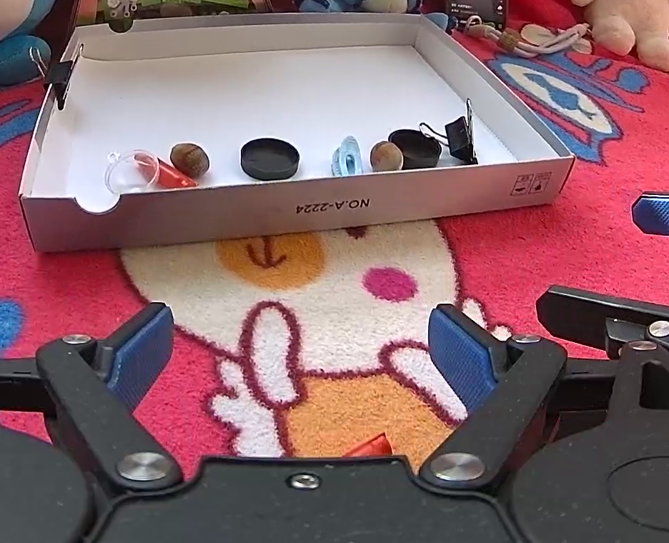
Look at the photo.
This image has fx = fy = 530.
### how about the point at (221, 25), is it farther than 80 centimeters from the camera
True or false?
false

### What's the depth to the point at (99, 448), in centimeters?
The point at (99, 448) sits about 6.5 centimeters away.

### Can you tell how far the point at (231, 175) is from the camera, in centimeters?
Depth: 29.1 centimeters.

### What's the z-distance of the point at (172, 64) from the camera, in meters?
That's 0.380 meters.

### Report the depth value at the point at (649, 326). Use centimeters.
That's 13.4 centimeters.

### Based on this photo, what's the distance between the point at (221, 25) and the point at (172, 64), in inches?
Somewhere around 2.0 inches.

